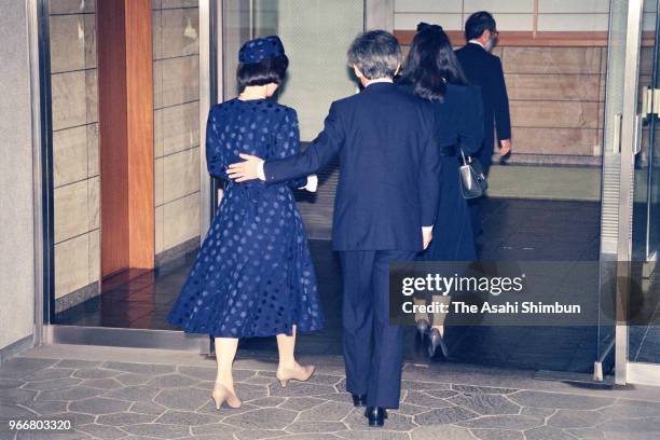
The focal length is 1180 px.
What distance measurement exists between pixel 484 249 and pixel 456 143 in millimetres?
2663

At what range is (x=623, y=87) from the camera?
5320 millimetres

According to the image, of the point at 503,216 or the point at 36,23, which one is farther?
the point at 503,216

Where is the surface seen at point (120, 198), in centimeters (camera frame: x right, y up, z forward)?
(-138, 14, 771)

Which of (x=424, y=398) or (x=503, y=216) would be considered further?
(x=503, y=216)

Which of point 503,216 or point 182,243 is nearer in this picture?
point 182,243

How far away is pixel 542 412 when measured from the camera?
5.07 meters

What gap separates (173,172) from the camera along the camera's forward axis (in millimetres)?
7676

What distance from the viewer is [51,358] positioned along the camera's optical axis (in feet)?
19.3

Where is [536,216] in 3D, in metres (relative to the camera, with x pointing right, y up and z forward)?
(1.76, 0.03, 10.00)

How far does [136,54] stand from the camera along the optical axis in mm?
7676

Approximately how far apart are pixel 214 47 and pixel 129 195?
219 cm

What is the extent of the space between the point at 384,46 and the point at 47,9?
87.4 inches

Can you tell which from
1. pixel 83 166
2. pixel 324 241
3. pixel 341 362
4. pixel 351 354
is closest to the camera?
pixel 351 354

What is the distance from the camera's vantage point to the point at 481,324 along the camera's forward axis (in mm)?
6629

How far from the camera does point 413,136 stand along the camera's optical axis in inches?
186

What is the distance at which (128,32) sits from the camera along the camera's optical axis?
7672 mm

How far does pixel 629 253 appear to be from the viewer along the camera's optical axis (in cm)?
548

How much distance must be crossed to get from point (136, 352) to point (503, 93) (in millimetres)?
2700

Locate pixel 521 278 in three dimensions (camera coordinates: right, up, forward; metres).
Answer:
(1.24, -0.38, 7.63)

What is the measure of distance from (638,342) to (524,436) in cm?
172

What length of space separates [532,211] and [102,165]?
13.8ft

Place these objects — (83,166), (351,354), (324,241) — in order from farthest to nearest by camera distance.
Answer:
(324,241), (83,166), (351,354)
